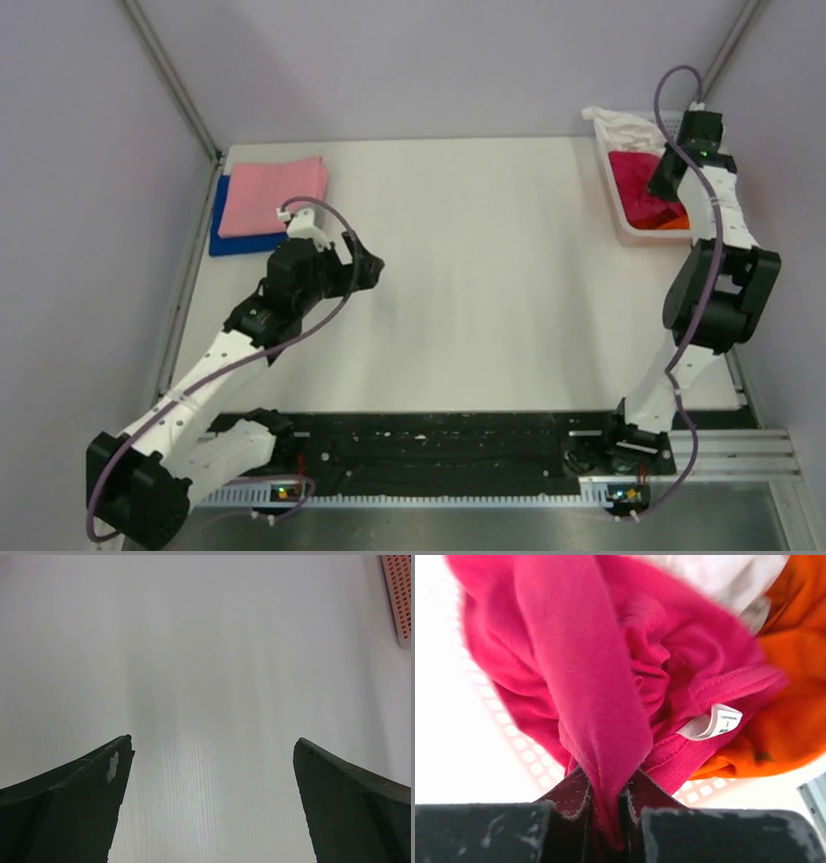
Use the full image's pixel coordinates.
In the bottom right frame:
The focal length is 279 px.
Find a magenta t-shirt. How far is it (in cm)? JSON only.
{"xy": [603, 702], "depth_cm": 10.9}
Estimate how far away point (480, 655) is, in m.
0.18
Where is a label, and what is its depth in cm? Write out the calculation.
Pixel: (722, 720)
Endpoints: (690, 739), (735, 709)
Size in the image = √((735 − 690)² + (739 − 709)²) = 54 px
Real size ≈ 3.1 cm
Depth = focal length × real size ÷ size in the image = 279 × 3.1 ÷ 54 = 16.0 cm
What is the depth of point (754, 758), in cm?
17.0
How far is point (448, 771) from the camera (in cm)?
29.6
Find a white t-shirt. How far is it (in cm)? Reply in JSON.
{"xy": [719, 574], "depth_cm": 17.3}
